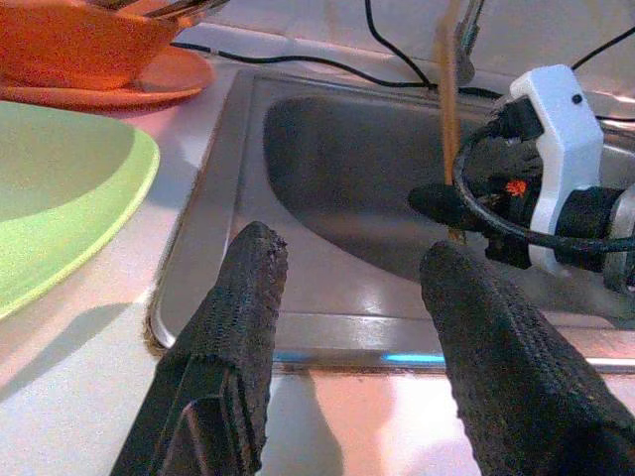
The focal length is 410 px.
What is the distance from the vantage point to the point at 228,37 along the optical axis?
477 millimetres

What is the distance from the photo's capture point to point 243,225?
6.99 inches

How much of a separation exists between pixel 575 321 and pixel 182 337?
15.4 cm

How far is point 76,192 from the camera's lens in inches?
6.36

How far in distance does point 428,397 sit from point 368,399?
0.018m

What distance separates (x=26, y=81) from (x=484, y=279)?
303 millimetres

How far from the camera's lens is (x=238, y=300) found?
7.2cm

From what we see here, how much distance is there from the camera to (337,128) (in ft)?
1.495

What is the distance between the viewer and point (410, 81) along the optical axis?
52.3 centimetres

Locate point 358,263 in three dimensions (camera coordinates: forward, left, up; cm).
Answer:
(16.9, -1.7, -1.1)

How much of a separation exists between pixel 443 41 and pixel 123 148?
45.6 centimetres

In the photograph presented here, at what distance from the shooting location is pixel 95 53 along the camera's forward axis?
0.251 meters

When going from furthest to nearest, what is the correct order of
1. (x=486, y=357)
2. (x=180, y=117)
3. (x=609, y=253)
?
1. (x=180, y=117)
2. (x=609, y=253)
3. (x=486, y=357)

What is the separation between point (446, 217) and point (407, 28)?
35.8 centimetres

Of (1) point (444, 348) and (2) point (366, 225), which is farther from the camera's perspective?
(2) point (366, 225)

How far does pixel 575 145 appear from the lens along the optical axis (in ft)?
0.685

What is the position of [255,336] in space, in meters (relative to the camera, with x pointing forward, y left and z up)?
(0.070, 0.011, -0.018)

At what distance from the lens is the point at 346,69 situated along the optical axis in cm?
50.6

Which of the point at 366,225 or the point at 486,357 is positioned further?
the point at 366,225

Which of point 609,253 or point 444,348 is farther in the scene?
point 609,253

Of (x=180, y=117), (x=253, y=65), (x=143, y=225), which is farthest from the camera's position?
(x=253, y=65)

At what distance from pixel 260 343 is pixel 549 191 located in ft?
0.668

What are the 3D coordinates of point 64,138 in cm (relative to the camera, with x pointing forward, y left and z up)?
(19.2, 12.4, 4.8)
